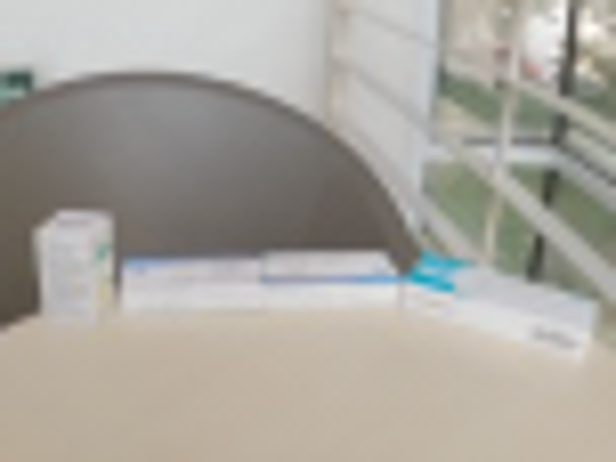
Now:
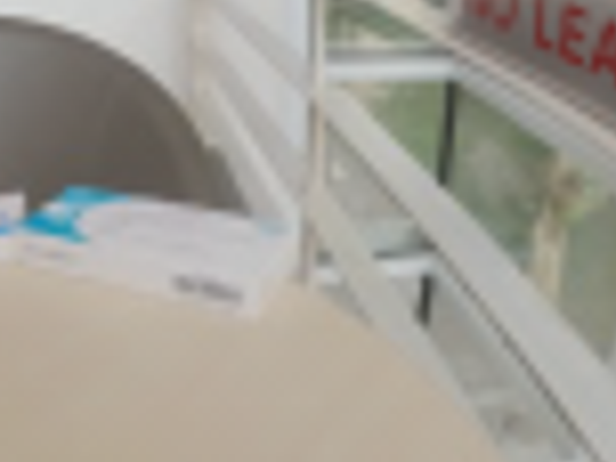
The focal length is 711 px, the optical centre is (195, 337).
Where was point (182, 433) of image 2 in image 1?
[573, 428]
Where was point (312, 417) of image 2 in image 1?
out of view
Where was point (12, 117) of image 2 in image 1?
[236, 175]
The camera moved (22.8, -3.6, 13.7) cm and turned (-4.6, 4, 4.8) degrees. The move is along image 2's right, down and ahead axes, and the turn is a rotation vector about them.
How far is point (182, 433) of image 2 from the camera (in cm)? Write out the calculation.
Match in image 1: (573, 428)
Lens distortion: too large to triangulate
Depth ≈ 30.0 cm
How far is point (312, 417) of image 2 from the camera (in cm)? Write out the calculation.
Match in image 1: out of view, so can't triangulate
Depth ≈ 30.6 cm
